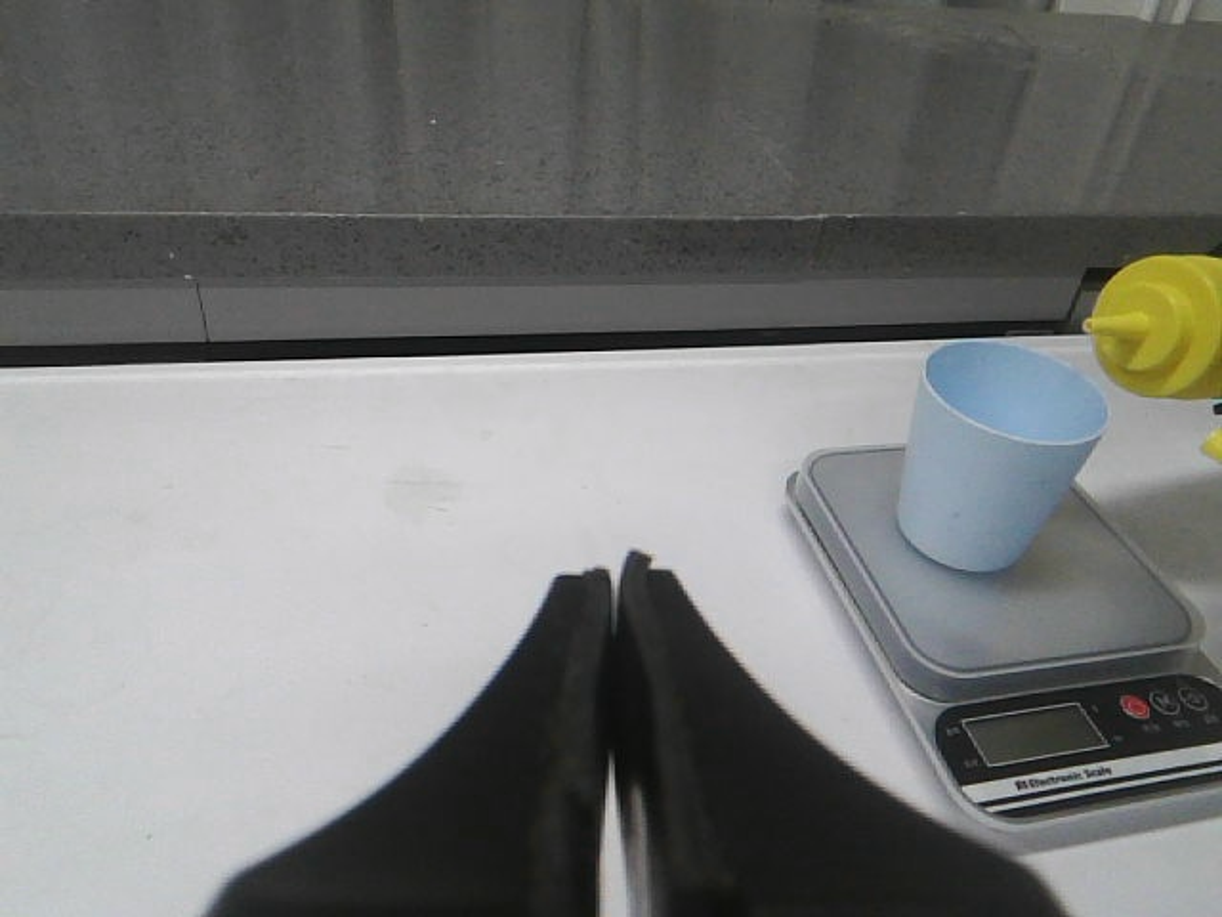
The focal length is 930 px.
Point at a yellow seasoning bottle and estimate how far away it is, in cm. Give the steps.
Position in the image: (1156, 323)
Endpoints: (1152, 256), (1152, 396)
Apparent size = 396 - 256 = 140 px
True size ≈ 5.9 cm
Distance = focal length × true size / apparent size = 930 × 5.9 / 140 = 39.2 cm
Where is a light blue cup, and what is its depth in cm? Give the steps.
Position in the image: (990, 476)
Endpoints: (957, 569), (1030, 349)
Apparent size = √((1030 - 957)² + (569 - 349)²) = 232 px
True size ≈ 10.0 cm
Distance = focal length × true size / apparent size = 930 × 10.0 / 232 = 40.1 cm
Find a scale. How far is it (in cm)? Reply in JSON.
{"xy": [1054, 682], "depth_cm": 38.4}
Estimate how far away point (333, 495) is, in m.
0.481
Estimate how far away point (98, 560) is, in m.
0.432
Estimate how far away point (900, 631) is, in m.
0.385
